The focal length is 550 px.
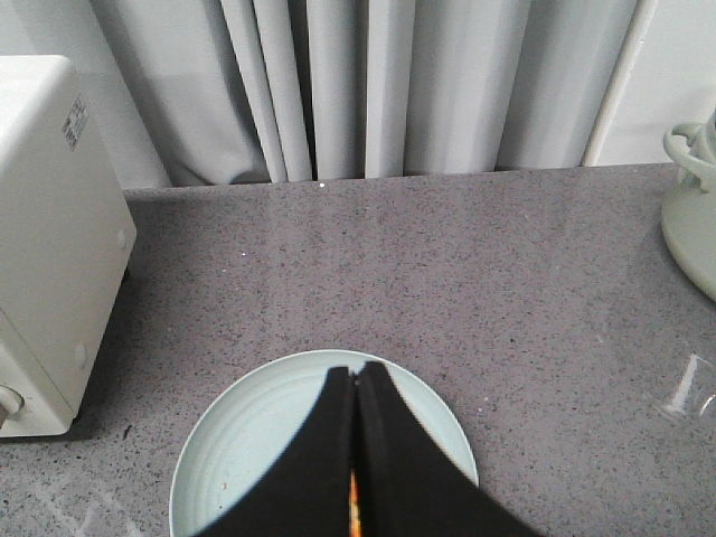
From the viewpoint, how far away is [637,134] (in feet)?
2.093

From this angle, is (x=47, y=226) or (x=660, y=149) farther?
(x=660, y=149)

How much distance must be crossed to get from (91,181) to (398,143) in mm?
329

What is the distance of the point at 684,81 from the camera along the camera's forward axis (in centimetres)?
58.8

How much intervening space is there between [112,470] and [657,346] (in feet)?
1.445

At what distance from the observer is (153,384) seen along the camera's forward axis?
43.8 cm

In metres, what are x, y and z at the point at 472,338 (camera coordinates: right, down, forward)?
(0.102, 0.071, 0.475)

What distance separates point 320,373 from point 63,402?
17.8 centimetres

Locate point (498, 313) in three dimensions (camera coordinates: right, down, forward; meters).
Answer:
(0.129, 0.052, 0.495)

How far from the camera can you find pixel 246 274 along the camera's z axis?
52.3 cm

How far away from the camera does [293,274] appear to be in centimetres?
52.4

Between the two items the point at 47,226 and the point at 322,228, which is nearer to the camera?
the point at 47,226

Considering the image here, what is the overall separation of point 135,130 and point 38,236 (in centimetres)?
27.0

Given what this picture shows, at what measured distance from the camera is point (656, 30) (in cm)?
55.0

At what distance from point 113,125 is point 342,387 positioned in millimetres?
552

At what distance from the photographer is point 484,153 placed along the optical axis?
0.642m

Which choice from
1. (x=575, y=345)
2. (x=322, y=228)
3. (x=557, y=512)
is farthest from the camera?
(x=322, y=228)

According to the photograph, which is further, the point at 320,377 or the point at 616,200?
the point at 616,200

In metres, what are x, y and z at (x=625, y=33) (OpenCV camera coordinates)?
(0.275, -0.225, 0.563)

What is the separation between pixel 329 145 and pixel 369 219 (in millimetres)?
100

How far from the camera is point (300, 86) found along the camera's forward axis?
0.578m

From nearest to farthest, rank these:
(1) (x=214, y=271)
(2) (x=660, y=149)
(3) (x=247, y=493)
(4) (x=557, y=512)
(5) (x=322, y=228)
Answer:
(3) (x=247, y=493) < (4) (x=557, y=512) < (1) (x=214, y=271) < (5) (x=322, y=228) < (2) (x=660, y=149)

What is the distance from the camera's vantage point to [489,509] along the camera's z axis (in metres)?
0.065
